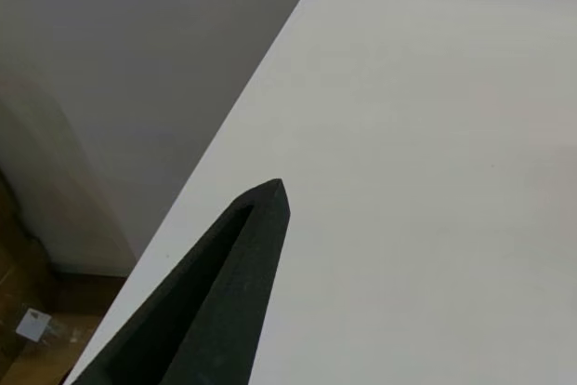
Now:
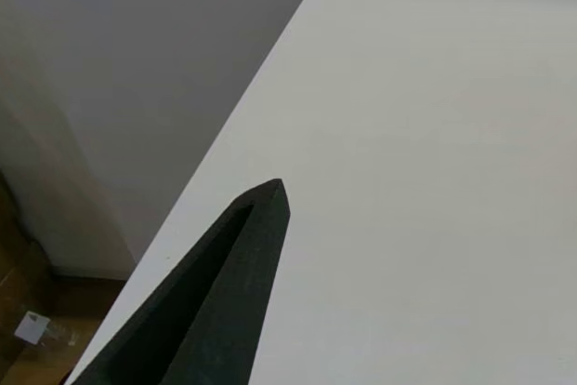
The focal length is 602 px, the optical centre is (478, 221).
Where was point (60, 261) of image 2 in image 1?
[61, 258]
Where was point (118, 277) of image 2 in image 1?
[119, 274]
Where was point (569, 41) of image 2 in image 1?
[569, 38]
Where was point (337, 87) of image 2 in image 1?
[336, 85]
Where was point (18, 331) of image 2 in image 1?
[19, 328]
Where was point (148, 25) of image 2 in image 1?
[147, 22]
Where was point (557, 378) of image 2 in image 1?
[556, 379]
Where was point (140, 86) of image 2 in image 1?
[140, 83]
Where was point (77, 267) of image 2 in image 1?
[78, 264]
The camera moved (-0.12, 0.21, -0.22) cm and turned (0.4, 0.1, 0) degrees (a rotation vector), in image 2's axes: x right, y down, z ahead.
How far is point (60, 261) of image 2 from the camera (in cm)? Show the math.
Match in image 1: (61, 258)
Lens distortion: small
Without the rotation = (61, 258) rotated by (-0.4, -0.1, 0) degrees = (59, 262)
Shift in x = 59 - 60 = -1 px, too small to triangulate
Depth by eye ≈ 113.2 cm
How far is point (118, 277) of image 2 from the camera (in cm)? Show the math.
Match in image 1: (119, 274)
Lens distortion: small
Without the rotation = (119, 274) rotated by (-0.4, -0.1, 0) degrees = (117, 278)
Shift in x = 117 - 118 = -1 px, too small to triangulate
Depth by eye ≈ 115.1 cm
